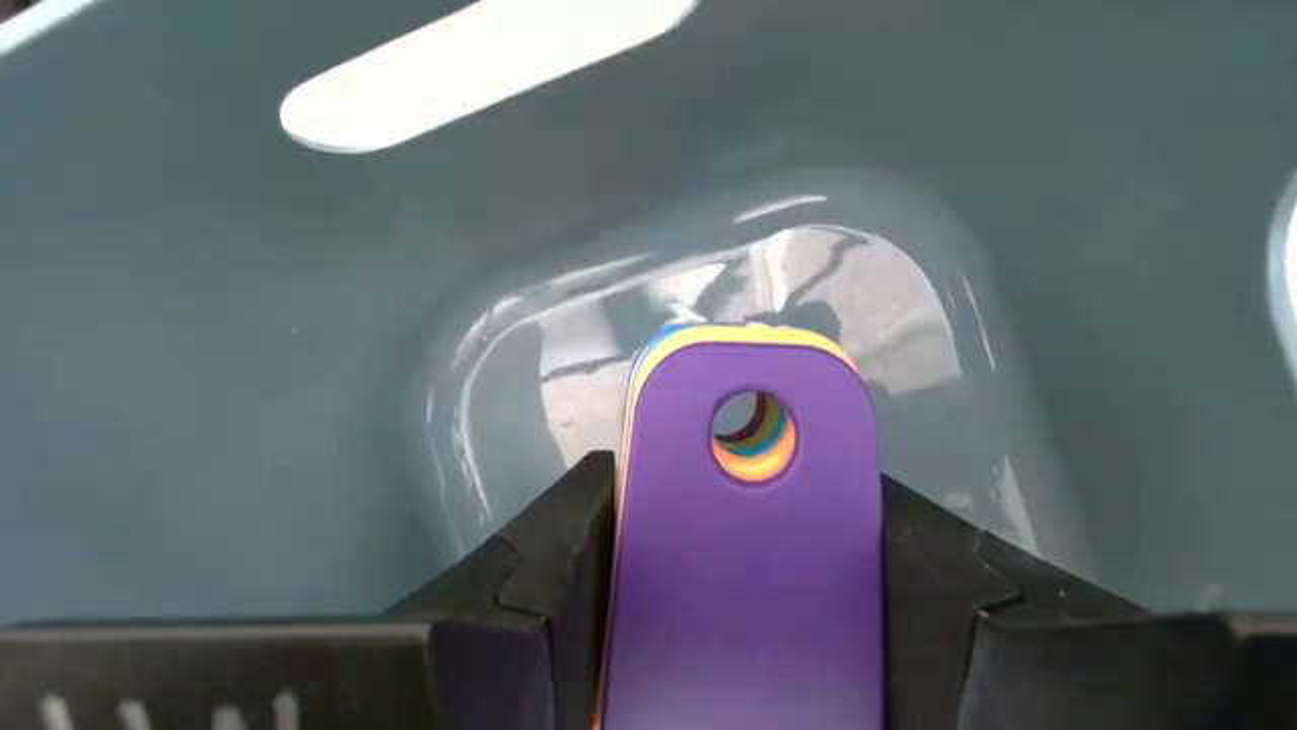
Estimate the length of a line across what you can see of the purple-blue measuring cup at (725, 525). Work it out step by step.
Real size ≈ 3.2 cm
Endpoints: (617, 525), (882, 525)
Apparent size = 882 - 617 = 265 px
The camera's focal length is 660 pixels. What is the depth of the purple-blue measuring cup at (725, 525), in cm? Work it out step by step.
Distance = focal length · real size / apparent size = 660 · 3.2 / 265 = 8.0 cm
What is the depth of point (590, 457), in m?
0.102
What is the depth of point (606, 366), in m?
0.176
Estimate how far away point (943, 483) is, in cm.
16.2
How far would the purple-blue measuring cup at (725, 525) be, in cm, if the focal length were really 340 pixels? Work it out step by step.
Distance = focal length · real size / apparent size = 340 · 3.2 / 265 = 4.1 cm
